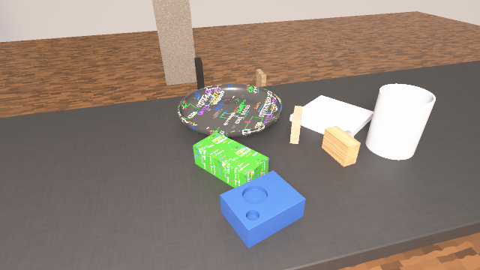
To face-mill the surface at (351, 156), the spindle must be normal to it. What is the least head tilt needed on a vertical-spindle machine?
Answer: Roughly 90°
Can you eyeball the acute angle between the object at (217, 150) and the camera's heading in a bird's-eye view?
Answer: Roughly 48°
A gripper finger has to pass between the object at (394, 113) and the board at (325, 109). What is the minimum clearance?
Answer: Roughly 1 inch
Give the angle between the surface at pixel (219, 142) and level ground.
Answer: Roughly 0°
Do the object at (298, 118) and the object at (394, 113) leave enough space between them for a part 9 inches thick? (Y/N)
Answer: N
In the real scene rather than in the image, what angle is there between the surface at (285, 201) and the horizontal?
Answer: Roughly 0°
